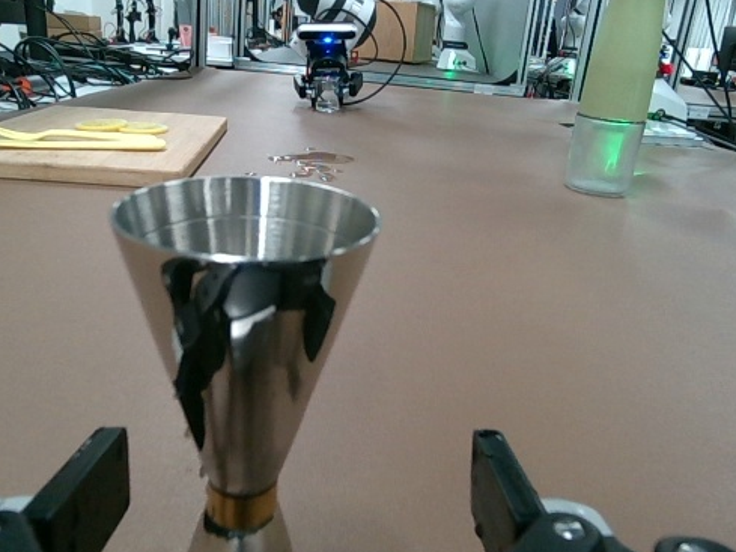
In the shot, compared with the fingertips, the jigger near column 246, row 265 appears higher.
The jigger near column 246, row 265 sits 10 cm from the gripper's fingertips.
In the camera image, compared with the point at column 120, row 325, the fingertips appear lower.
